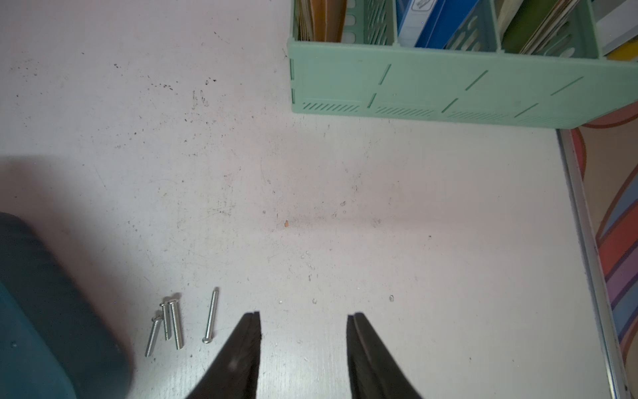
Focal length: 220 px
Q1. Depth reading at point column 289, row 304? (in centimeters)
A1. 22.3 cm

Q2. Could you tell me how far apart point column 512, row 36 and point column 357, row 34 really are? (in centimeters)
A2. 15.5 cm

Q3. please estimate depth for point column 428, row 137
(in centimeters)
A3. 26.0 cm

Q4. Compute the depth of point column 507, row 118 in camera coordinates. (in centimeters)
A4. 25.1 cm

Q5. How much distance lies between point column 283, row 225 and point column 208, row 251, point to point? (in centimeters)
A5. 8.0 cm

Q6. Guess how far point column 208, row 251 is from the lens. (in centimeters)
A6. 22.9 cm

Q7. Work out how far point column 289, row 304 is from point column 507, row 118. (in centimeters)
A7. 30.6 cm

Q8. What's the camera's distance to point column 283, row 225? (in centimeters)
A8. 23.6 cm

